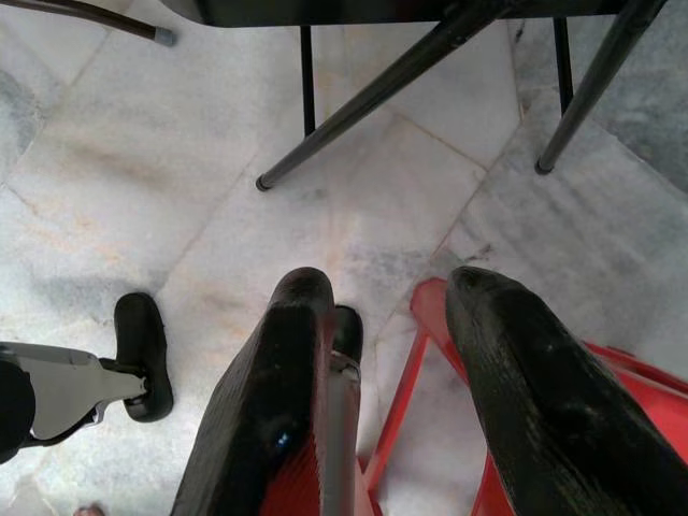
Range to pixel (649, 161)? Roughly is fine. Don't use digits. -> Six hundred fifty-six millimetres
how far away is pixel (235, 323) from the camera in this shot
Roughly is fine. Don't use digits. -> Six hundred sixty-six millimetres
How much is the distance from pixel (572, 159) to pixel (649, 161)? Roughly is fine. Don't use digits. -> One hundred fourteen millimetres
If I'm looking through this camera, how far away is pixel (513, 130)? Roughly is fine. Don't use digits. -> Six hundred sixty-eight millimetres
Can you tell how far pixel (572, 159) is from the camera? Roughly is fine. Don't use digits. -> Six hundred sixty-two millimetres
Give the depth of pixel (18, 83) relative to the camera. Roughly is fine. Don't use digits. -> Seven hundred three millimetres
